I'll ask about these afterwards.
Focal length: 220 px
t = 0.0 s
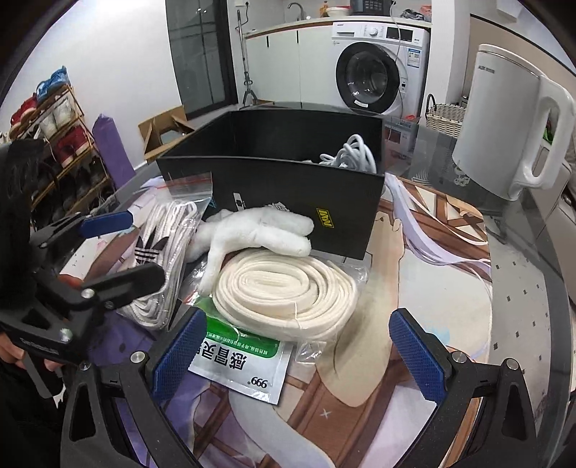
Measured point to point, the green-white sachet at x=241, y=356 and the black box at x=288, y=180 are 0.11 meters apart.
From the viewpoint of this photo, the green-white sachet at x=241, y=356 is 0.12 meters away.
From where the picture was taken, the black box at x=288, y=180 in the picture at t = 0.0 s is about 0.13 meters away.
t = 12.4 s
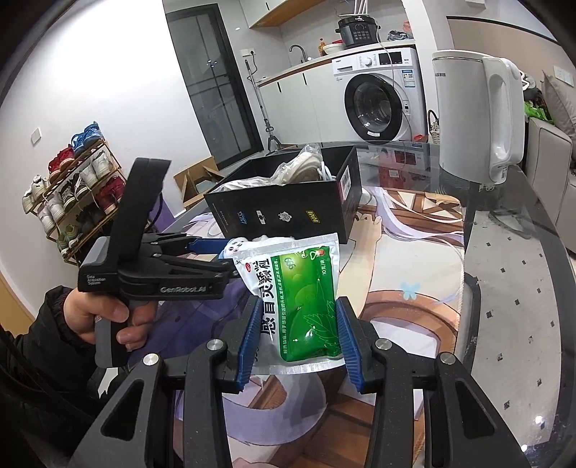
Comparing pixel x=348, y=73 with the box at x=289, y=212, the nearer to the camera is the box at x=289, y=212.
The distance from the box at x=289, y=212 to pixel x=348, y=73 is 1.44 meters.
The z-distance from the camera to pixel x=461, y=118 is 0.23 meters.
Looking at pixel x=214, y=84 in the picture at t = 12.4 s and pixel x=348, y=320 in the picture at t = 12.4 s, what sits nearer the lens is pixel x=348, y=320 in the picture at t = 12.4 s.
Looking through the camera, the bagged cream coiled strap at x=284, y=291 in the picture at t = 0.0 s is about 0.13 meters away.
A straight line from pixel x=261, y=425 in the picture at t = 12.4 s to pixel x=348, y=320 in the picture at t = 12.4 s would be 0.10 meters long.
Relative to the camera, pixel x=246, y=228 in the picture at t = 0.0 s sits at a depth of 0.14 meters.
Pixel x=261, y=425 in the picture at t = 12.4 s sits 0.11 meters from the camera.
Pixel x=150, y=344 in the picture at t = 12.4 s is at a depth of 0.19 meters.
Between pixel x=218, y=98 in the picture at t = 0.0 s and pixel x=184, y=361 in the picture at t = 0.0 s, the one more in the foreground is pixel x=184, y=361 in the picture at t = 0.0 s.
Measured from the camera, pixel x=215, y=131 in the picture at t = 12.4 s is 2.01 meters away.
